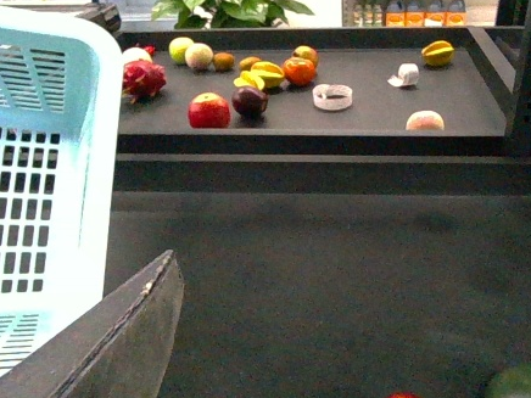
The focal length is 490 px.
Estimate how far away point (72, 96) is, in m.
0.444
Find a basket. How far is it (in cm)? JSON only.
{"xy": [29, 80], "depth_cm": 42.0}
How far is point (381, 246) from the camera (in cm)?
76.2
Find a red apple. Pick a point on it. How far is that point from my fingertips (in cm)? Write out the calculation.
Where the fingertips would meet: at (368, 263), depth ≈ 10.0 cm
Red apple: at (208, 108), depth ≈ 108.1 cm
Ahead = object depth - fingertip depth = 108.1 - 10.0 = 98.1 cm
Right of the fingertips ≈ -27.8 cm
Down from the fingertips ≈ -12.4 cm
Total distance = sqrt(ahead^2 + right^2 + down^2) = sqrt(98.1^2 + (-27.8)^2 + (-12.4)^2) = 102.7 cm
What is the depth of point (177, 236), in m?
0.793
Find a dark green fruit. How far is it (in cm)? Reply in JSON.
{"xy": [519, 394], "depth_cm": 49.2}
